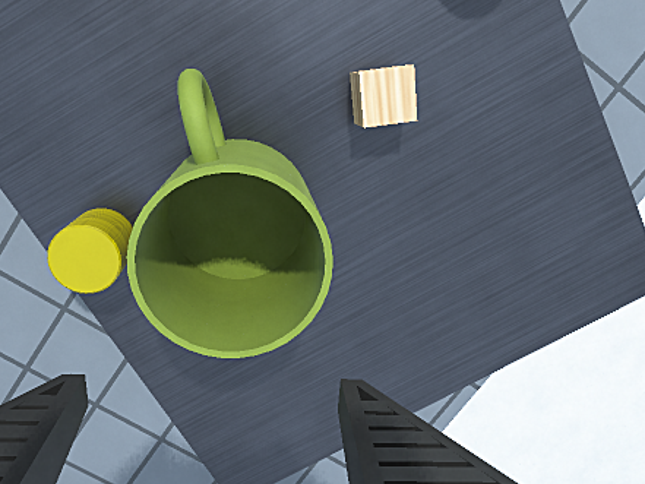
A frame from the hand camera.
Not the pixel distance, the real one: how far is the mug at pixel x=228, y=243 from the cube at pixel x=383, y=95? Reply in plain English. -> A straight line from the mug at pixel x=228, y=243 to the cube at pixel x=383, y=95 would be 11.2 cm long.
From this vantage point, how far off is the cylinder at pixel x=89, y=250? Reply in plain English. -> The cylinder at pixel x=89, y=250 is at a depth of 24.8 cm.
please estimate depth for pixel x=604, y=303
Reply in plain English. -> From the viewpoint of this photo, pixel x=604, y=303 is 33.1 cm away.
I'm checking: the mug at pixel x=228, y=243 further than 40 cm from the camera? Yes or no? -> No.
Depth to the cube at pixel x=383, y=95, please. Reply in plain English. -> From the lens, the cube at pixel x=383, y=95 is about 25.4 cm away.
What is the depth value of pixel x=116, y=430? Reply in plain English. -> Pixel x=116, y=430 appears at a camera distance of 32.0 cm.
